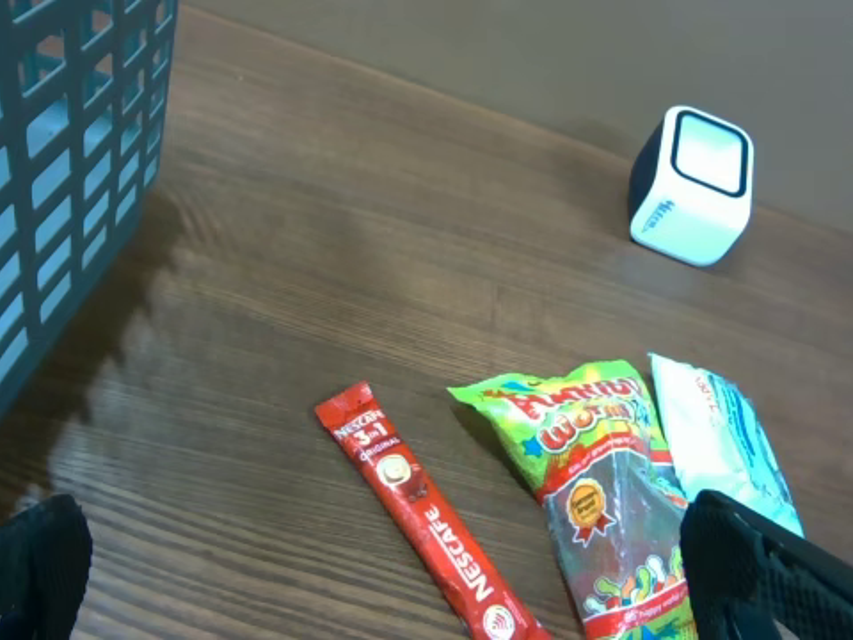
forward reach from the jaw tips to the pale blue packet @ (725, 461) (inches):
7
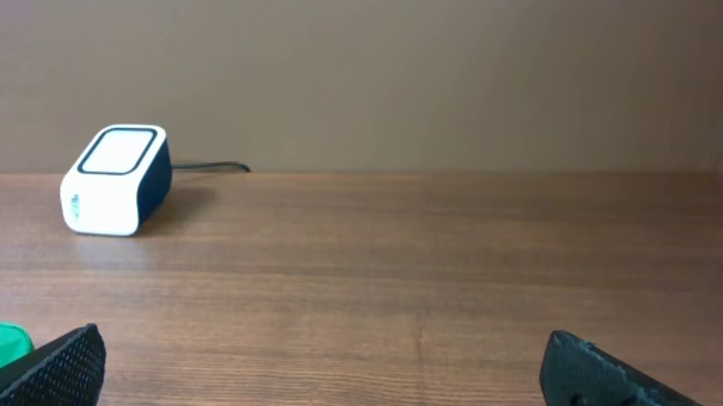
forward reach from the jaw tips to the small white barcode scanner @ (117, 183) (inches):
14
